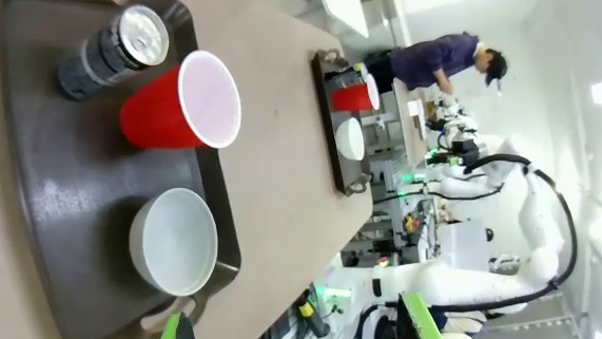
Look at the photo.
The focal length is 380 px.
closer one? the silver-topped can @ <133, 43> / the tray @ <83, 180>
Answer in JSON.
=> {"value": "silver-topped can"}
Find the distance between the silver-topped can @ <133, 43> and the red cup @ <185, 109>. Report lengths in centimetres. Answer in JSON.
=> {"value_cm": 8.2}
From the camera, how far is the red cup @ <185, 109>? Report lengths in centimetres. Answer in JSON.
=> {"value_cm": 33.9}
